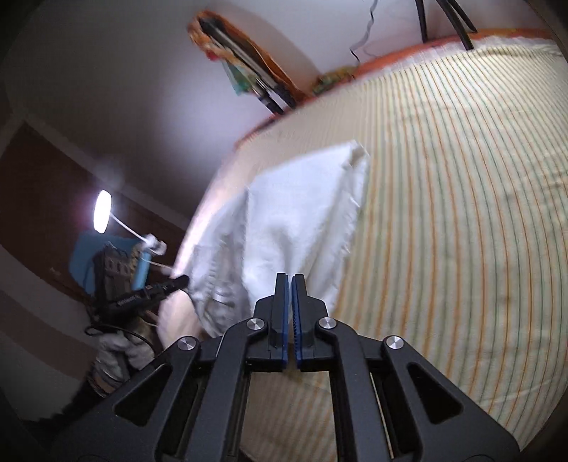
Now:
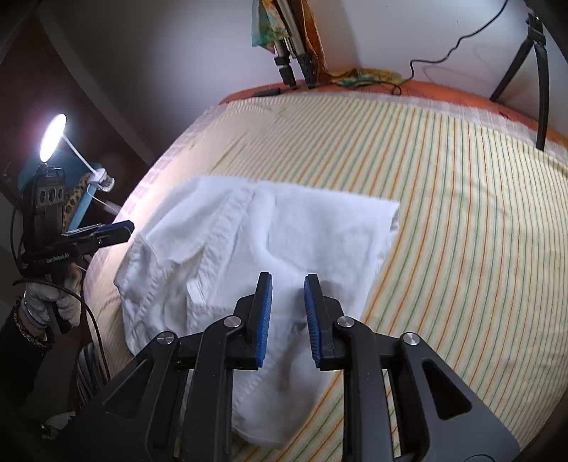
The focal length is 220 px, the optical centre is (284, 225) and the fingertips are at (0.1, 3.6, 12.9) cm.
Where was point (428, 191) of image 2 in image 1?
[386, 128]
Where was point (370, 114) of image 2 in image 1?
[338, 104]
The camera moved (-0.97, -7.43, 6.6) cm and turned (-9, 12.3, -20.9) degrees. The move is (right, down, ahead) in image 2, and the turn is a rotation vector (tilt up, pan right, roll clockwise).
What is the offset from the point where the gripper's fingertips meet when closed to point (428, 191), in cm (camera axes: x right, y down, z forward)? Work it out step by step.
Match in image 1: (386, 128)
Lens distortion: too large to triangulate
Depth ≈ 14.7 cm
Right of the camera ≈ 11.5 cm
Down from the camera ≈ -2.8 cm
From the fingertips = (right, down, depth) - fingertips = (11.5, -2.8, 14.7) - (0.1, 3.6, 12.9) = (11.4, -6.4, 1.8) cm
Is that point where the fingertips would close? no
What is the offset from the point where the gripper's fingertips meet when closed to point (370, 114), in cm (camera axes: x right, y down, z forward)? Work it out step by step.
Match in image 1: (338, 104)
Lens distortion: too large to triangulate
Depth ≈ 23.2 cm
Right of the camera ≈ 10.6 cm
Down from the camera ≈ -13.7 cm
From the fingertips = (right, down, depth) - fingertips = (10.6, -13.7, 23.2) - (0.1, 3.6, 12.9) = (10.5, -17.3, 10.3) cm
Is that point where the fingertips would close? no
